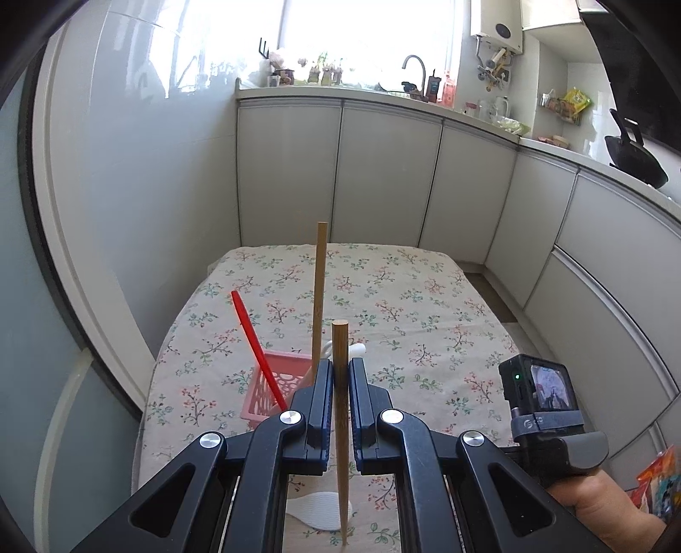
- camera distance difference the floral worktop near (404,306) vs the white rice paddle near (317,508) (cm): 28.9
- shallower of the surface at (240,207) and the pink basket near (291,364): pink basket near (291,364)
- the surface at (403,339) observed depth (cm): 42.9
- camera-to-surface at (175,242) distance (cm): 54.4
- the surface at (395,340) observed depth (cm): 42.5
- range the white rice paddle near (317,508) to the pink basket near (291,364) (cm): 15.9
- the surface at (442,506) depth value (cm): 4.3
